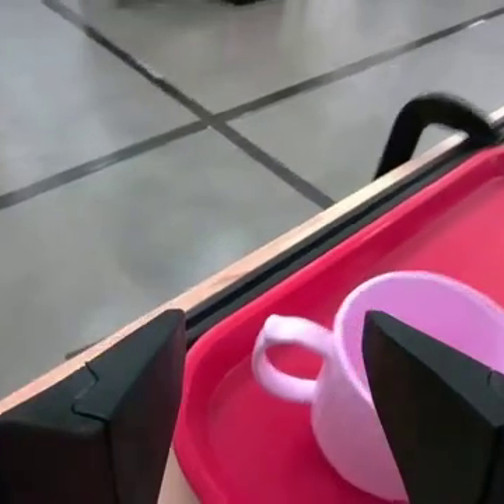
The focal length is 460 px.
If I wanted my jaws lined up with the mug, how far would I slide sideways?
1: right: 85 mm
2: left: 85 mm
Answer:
1
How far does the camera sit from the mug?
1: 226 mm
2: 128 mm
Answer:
1
